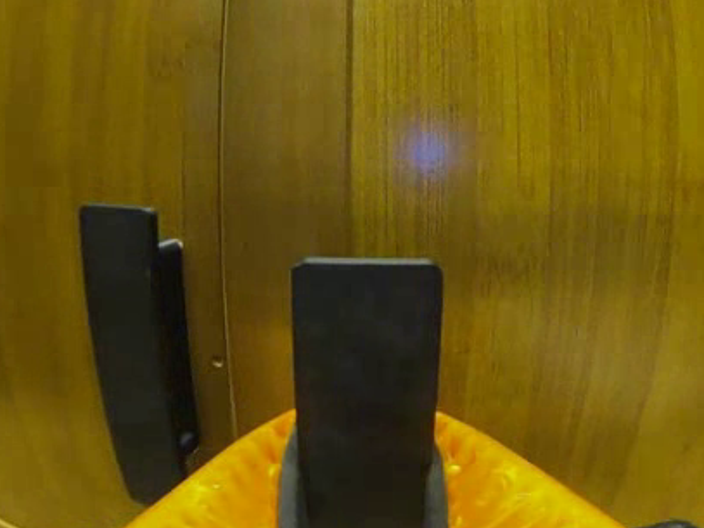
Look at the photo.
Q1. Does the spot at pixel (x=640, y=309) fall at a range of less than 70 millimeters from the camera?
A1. no

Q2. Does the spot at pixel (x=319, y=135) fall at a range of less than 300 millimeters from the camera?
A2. yes

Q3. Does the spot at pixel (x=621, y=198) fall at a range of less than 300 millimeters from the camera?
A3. yes

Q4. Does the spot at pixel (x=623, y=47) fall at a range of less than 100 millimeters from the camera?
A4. no

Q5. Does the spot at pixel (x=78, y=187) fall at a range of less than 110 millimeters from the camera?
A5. no

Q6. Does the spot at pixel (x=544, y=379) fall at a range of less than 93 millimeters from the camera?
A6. no

